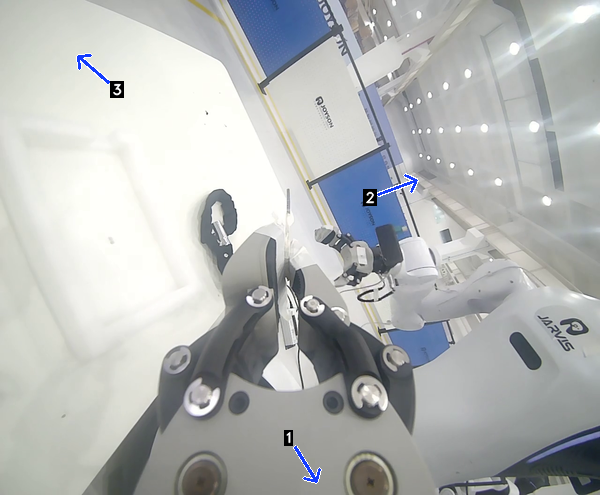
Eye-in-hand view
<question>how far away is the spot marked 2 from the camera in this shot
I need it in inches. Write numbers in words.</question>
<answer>two hundred forty-five inches</answer>
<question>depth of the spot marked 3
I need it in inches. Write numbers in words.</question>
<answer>twelve inches</answer>
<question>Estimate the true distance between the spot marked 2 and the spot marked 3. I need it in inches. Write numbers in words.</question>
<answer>two hundred eighty-five inches</answer>
